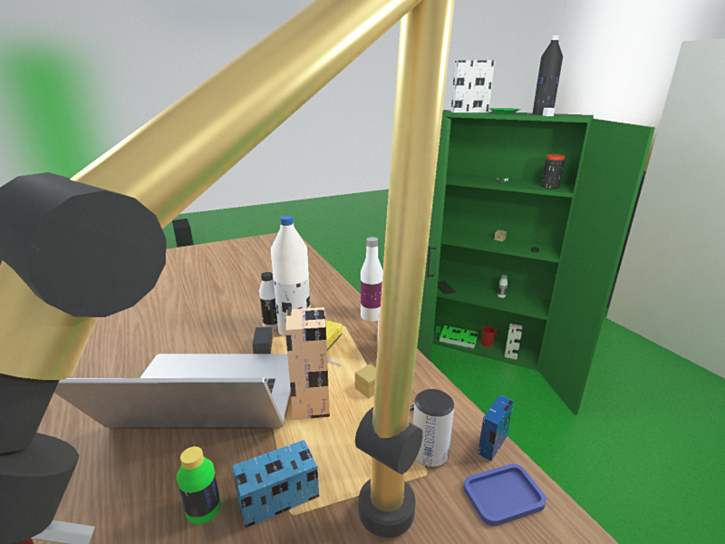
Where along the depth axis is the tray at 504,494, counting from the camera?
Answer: 27.4 inches
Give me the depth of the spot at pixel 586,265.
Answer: 72.3 inches
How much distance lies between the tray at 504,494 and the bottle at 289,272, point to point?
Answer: 25.1 inches
